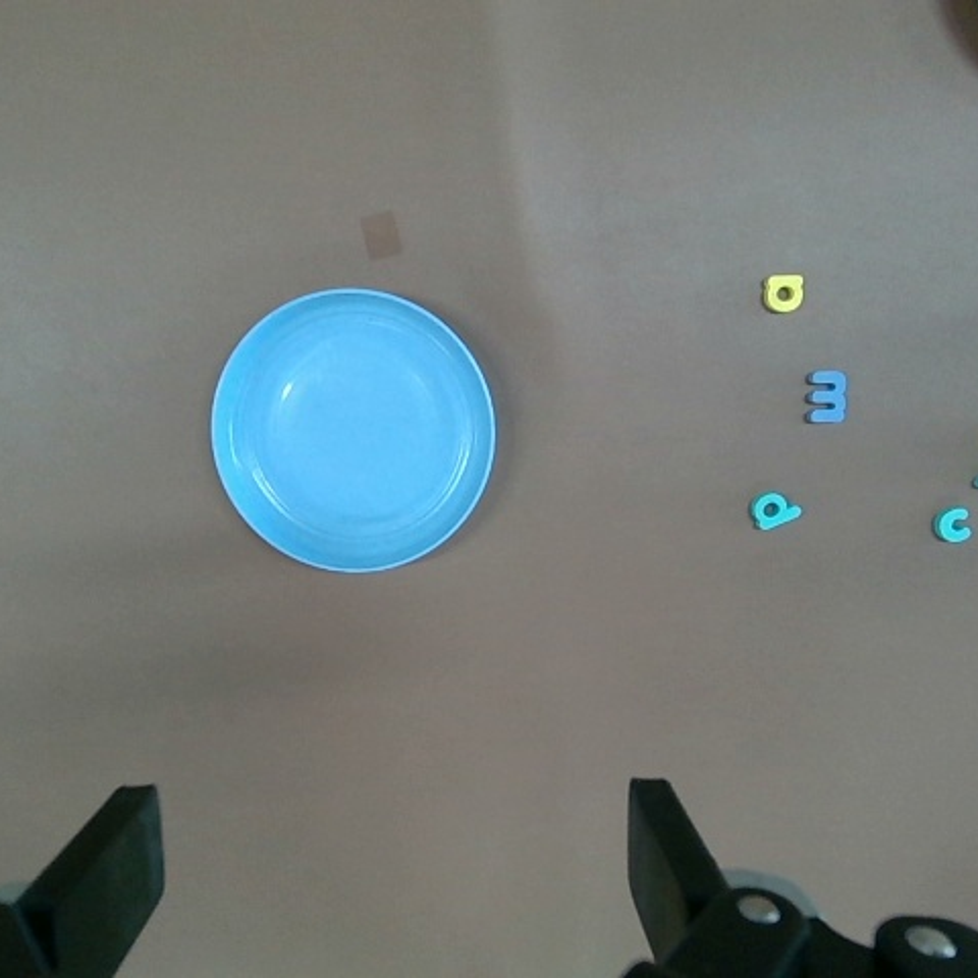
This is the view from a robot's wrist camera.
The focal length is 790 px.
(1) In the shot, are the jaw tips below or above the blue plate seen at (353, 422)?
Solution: below
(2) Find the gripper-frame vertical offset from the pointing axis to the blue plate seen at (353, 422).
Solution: 8.0 cm up
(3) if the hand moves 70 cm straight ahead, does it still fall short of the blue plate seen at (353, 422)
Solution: no
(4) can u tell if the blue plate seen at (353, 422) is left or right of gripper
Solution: left
